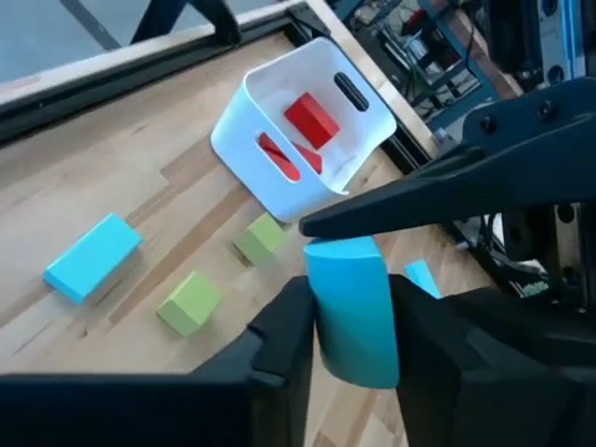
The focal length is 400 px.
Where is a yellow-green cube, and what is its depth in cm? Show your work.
Position in the image: (185, 309)
Edge pixels: (170, 325), (211, 283)
Size in the image = √((211 - 170)² + (325 - 283)²) = 59 px
Real size ≈ 4.0 cm
Distance = focal length · real size / size in the image = 400 · 4.0 / 59 = 27.1 cm
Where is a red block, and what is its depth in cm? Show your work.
Position in the image: (318, 128)
Edge pixels: (294, 102), (329, 139)
Size in the image = √((329 - 294)² + (139 - 102)²) = 51 px
Real size ≈ 5.8 cm
Distance = focal length · real size / size in the image = 400 · 5.8 / 51 = 45.5 cm
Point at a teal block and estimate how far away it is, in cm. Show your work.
Position in the image: (345, 267)
Edge pixels: (342, 239), (365, 387)
Size in the image = √((365 - 342)² + (387 - 239)²) = 150 px
Real size ≈ 3.3 cm
Distance = focal length · real size / size in the image = 400 · 3.3 / 150 = 8.8 cm
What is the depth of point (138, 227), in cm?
30.3
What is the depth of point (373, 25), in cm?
233.2
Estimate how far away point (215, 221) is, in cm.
35.0
